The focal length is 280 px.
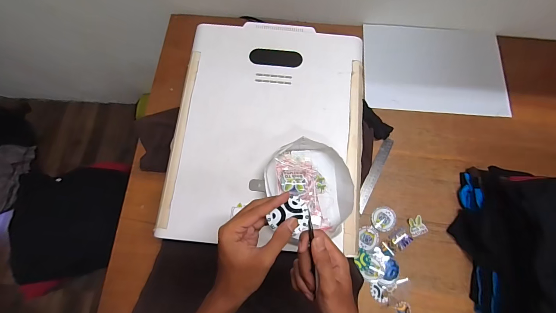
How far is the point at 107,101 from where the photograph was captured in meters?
1.77

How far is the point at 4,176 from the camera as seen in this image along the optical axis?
151.1cm

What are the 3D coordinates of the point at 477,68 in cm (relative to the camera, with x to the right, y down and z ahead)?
(59.5, -26.2, 84.0)

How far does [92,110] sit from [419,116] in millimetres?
1784

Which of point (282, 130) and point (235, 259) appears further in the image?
point (282, 130)

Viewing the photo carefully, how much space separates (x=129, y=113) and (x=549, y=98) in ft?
6.29

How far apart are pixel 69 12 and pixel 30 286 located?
1.29 m

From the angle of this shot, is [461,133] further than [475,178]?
Yes

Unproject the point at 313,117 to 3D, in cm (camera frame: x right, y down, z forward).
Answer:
(7.8, -8.6, 61.9)

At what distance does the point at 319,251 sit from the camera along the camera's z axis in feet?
1.18

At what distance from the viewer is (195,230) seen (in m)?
0.56

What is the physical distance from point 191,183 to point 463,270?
680 mm

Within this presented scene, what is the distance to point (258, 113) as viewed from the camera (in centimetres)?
62.3

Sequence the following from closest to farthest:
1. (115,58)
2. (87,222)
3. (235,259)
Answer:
(235,259)
(87,222)
(115,58)

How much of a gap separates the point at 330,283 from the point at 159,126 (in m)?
0.61

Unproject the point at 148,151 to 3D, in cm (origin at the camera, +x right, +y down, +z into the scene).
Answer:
(-34.4, -1.2, 74.7)

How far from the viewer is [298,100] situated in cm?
63.1

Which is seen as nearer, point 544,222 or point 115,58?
point 544,222

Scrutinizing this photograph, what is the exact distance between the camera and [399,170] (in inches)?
29.59

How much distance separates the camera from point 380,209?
0.72m

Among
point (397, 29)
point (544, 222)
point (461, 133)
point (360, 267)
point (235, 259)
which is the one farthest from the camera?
point (397, 29)

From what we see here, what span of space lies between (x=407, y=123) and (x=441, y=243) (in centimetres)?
33.2

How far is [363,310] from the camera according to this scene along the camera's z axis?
0.66m
